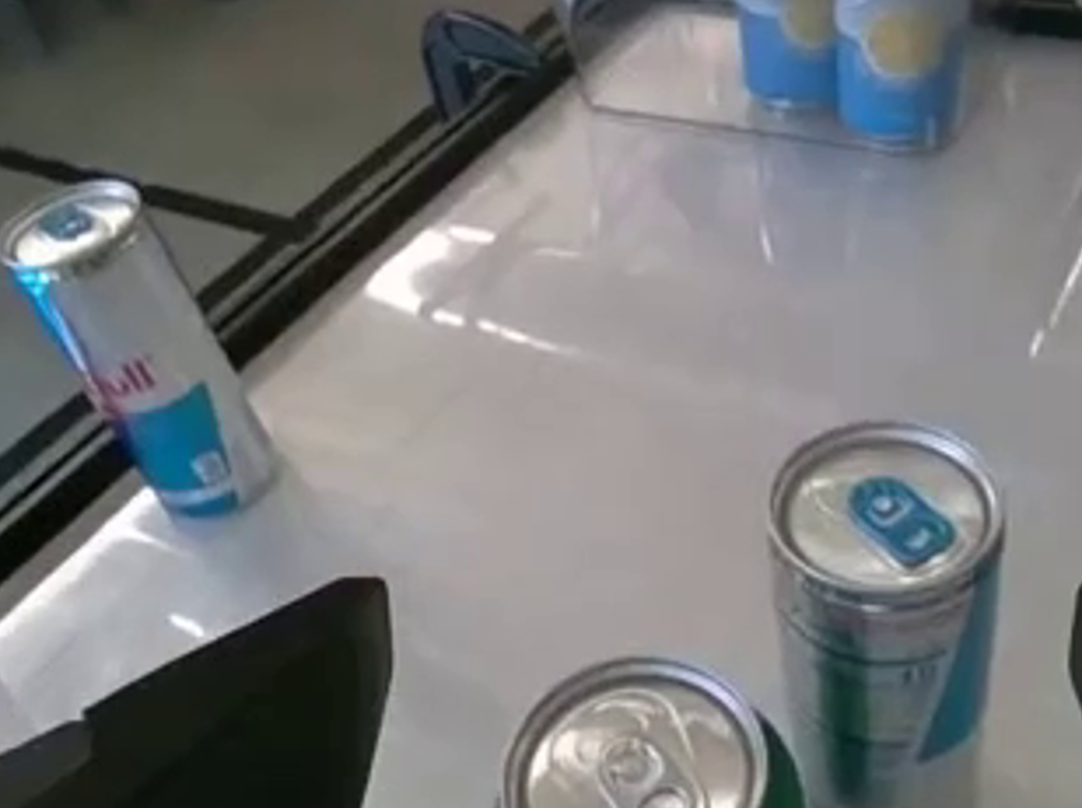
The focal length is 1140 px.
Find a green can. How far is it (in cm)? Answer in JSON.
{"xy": [649, 799], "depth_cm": 22.2}
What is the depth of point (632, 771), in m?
0.227
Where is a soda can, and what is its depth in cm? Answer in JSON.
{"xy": [82, 250], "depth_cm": 39.0}
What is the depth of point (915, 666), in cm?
25.1
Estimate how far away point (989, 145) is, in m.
0.592
